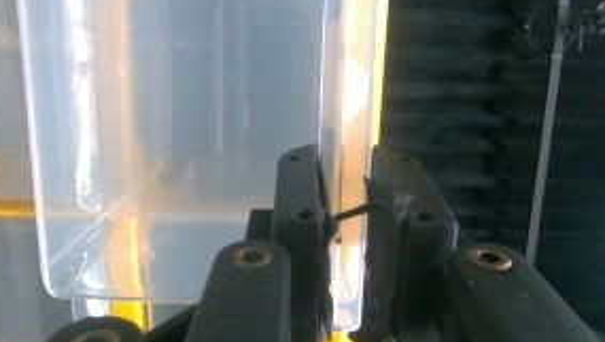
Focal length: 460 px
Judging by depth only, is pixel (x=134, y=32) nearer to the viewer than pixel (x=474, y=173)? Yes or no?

Yes.

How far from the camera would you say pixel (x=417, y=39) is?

About 1.91 m.

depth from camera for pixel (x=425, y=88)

1.98 m.

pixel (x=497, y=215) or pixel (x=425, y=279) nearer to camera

Pixel (x=425, y=279) is in front.

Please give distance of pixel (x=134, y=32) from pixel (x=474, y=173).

~2.13 m

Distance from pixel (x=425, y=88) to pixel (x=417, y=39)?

roughly 0.21 m

